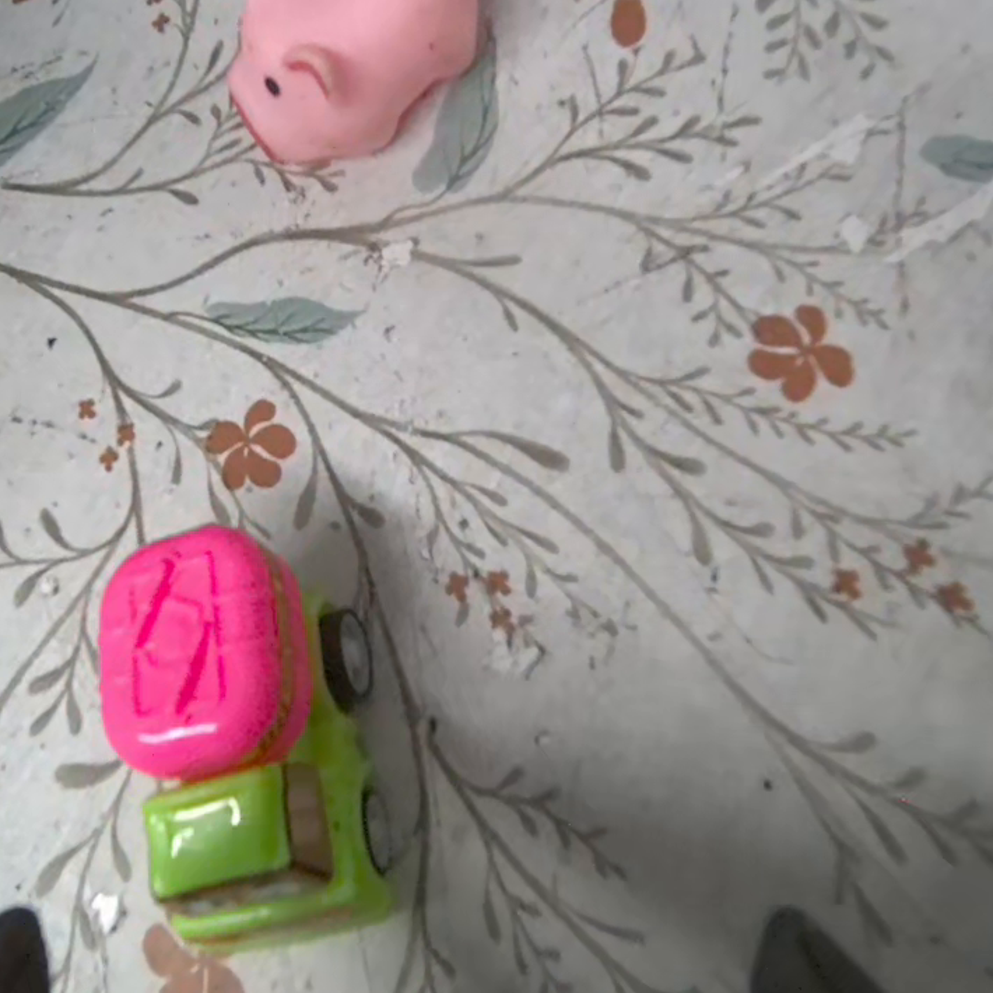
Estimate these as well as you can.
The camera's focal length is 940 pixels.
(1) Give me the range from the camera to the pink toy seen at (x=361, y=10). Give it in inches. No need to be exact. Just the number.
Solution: 6
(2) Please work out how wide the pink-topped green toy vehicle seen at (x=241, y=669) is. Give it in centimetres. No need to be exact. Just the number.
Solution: 3
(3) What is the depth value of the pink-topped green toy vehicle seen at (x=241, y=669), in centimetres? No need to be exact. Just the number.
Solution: 12
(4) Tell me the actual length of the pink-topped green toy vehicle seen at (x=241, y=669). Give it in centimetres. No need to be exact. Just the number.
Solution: 5
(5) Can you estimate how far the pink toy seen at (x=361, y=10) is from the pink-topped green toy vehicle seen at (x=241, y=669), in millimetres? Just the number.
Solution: 95
